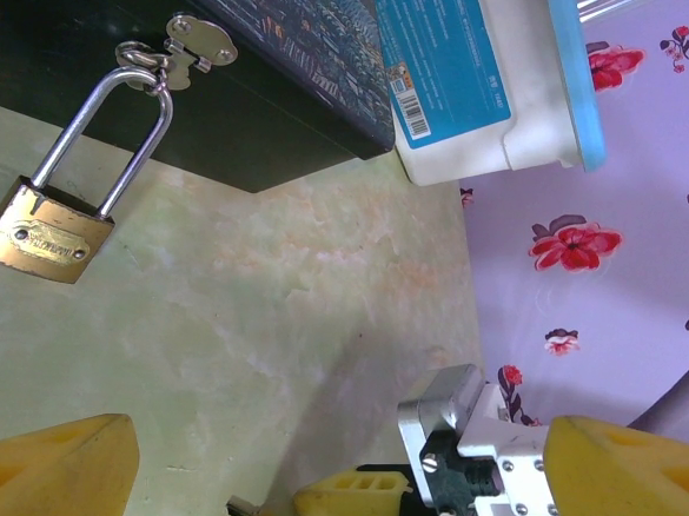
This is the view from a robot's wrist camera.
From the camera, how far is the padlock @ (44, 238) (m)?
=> 0.14 metres or so.
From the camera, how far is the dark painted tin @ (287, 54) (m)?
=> 0.15 metres or so.
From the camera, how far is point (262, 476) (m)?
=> 0.22 metres or so.
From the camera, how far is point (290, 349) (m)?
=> 0.26 metres or so.
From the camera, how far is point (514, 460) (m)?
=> 0.15 metres or so.
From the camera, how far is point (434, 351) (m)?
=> 0.47 metres or so.
